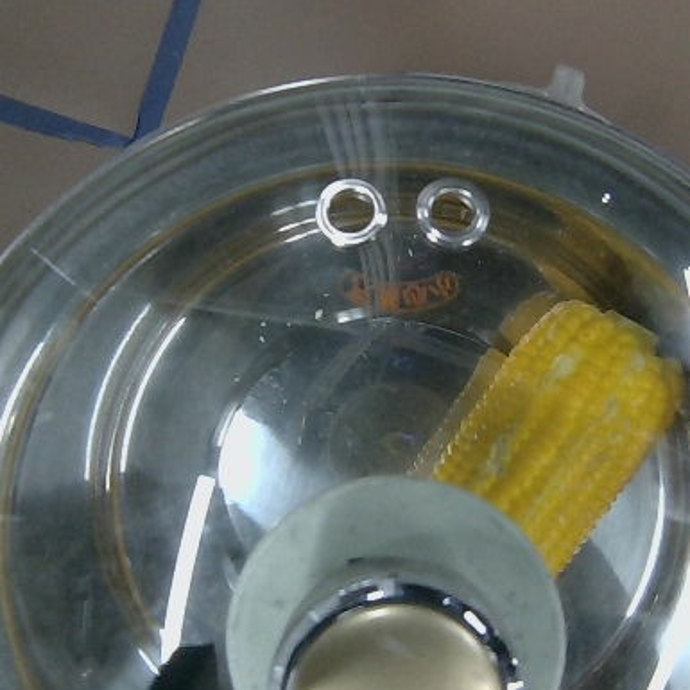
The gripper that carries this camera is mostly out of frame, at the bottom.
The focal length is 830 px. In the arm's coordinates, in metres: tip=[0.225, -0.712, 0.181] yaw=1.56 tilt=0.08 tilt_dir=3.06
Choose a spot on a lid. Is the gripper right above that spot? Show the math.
Lid: pixel (180, 361)
Where the gripper would land: (468, 662)
Offset right in the picture ≈ -0.082 m
Offset up in the picture ≈ 0.058 m
Picture right, in the arm's axes = (cos(yaw), sin(yaw)) = (cos(1.56), sin(1.56)) = (0.011, 1.000)
Picture up, in the arm's axes = (-sin(yaw), cos(yaw)) = (-1.000, 0.011)
Move = offset right × picture right + offset up × picture up = -0.082 × (0.011, 1.000) + 0.058 × (-1.000, 0.011) = (-0.059, -0.081) m
Goal = tip + move = (0.225, -0.712) + (-0.059, -0.081) = (0.166, -0.793) m
Distance to move = √((-0.059)² + (-0.081)²) = 0.100 m
Lined up (within 0.02 m)? 0.100 ≥ 0.02, so no
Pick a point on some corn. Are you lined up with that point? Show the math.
Corn: pixel (574, 409)
Where the gripper would land: (468, 662)
Offset right in the picture ≈ 0.039 m
Offset up in the picture ≈ 0.042 m
Picture right, in the arm's axes = (cos(yaw), sin(yaw)) = (cos(1.56), sin(1.56)) = (0.011, 1.000)
Picture up, in the arm's axes = (-sin(yaw), cos(yaw)) = (-1.000, 0.011)
Move = offset right × picture right + offset up × picture up = 0.039 × (0.011, 1.000) + 0.042 × (-1.000, 0.011) = (-0.042, 0.039) m
Goal = tip + move = (0.225, -0.712) + (-0.042, 0.039) = (0.183, -0.673) m
Distance to move = √((-0.042)² + 0.039²) = 0.057 m
Lined up (within 0.02 m)? 0.057 ≥ 0.02, so no
